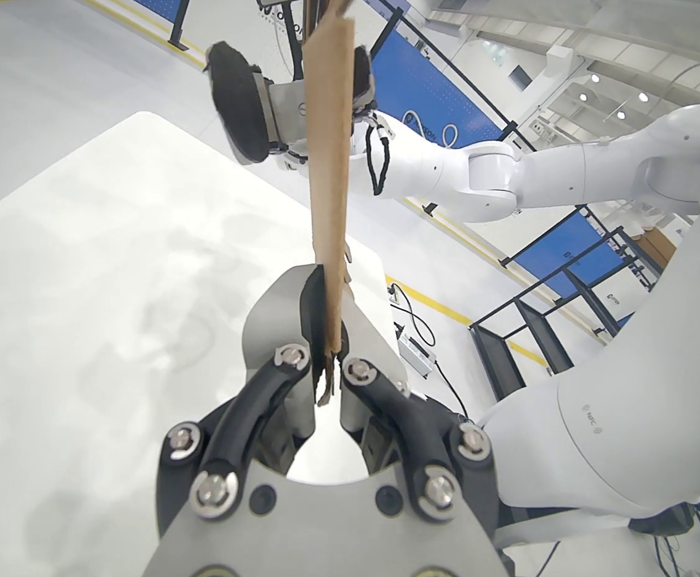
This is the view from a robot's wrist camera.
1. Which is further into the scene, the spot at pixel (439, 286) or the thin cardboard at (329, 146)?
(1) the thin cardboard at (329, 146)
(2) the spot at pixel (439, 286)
2
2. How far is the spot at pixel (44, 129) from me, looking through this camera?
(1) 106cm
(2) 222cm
1
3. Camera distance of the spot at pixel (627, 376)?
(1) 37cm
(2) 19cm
1
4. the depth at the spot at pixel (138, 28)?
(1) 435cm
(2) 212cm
2
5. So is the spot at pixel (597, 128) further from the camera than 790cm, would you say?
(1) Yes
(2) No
2
